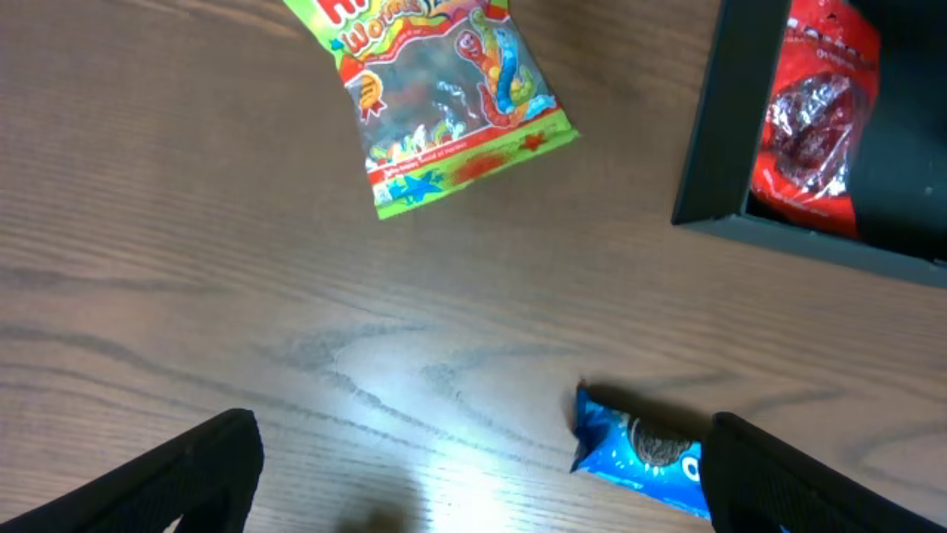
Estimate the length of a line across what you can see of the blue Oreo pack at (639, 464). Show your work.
Actual size ≈ 4.2 cm
Endpoints: (631, 489), (653, 428)
Apparent size = √((653 - 631)² + (489 - 428)²) = 65 px
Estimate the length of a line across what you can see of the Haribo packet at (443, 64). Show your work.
Actual size ≈ 11.5 cm
Endpoints: (354, 103), (517, 32)
Apparent size = √((517 - 354)² + (103 - 32)²) = 178 px
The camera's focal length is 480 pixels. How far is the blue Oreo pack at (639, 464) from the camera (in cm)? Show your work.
Distance from the camera = focal length × actual size / apparent size = 480 × 4.2 / 65 = 31.0 cm
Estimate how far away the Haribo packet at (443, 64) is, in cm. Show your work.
Distance from the camera = focal length × actual size / apparent size = 480 × 11.5 / 178 = 31.0 cm
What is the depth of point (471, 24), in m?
0.300
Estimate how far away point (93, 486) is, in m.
0.065
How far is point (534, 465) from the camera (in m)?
0.339
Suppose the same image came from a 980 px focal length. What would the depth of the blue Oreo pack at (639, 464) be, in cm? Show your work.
Distance from the camera = focal length × actual size / apparent size = 980 × 4.2 / 65 = 63.3 cm
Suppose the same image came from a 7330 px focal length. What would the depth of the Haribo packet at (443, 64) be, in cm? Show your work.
Distance from the camera = focal length × actual size / apparent size = 7330 × 11.5 / 178 = 473.6 cm
